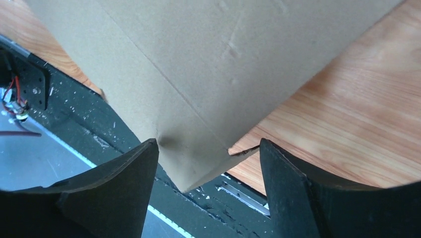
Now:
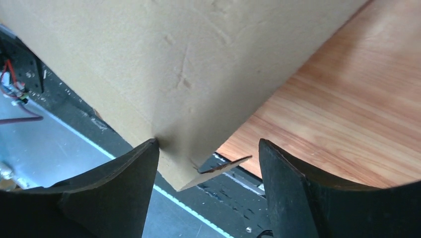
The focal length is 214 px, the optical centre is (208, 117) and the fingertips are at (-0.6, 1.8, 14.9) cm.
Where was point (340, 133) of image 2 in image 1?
[345, 146]
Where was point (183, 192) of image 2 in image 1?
[184, 214]
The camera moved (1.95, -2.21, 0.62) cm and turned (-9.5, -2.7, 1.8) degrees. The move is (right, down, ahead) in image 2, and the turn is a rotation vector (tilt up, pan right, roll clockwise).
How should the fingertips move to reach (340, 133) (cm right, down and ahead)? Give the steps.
Same point in image 1: (345, 146)
Lens distortion: small
Without the rotation = (345, 146) rotated by (9.5, 2.7, -1.8) degrees = (359, 106)
Disparity in y = 106 - 133 = -27 px
Pixels from centre = 106 - 117 = -11 px
Depth = (focal length × move down - pixels from centre × move ahead) / disparity = (214 × (-2.21) - (-11) × 0.62) / (-27) = (-472.94 - (-6.82)) / (-27) = -466.12 / (-27) = 17.3 cm
Right of the camera = (x - centre x) × depth / focal length = (340 - 208) × 17.3 / 214 = 10.7 cm
Down from the camera = (y - centre y) × depth / focal length = (133 - 117) × 17.3 / 214 = 1.3 cm
Offset = (right, down, depth) - fingertips = (10.7, 1.3, 17.3) - (-0.6, 1.8, 14.9) = (11.3, -0.5, 2.4) cm
Between the fingers? no
